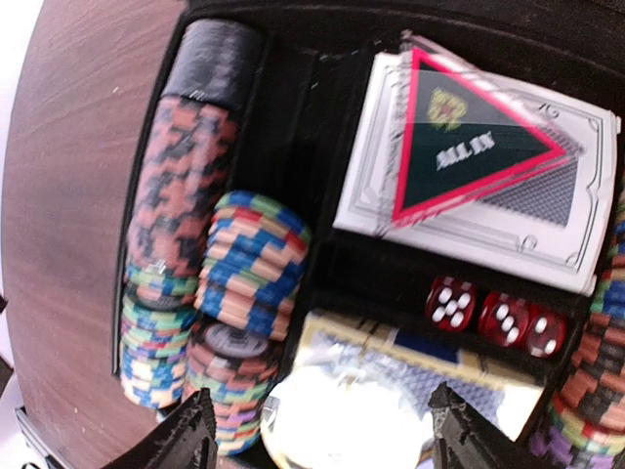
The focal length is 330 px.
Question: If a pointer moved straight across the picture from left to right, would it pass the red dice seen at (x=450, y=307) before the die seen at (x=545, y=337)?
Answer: yes

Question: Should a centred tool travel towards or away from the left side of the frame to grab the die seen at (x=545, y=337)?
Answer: away from

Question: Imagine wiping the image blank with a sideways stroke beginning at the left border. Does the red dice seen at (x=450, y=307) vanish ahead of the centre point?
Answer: no

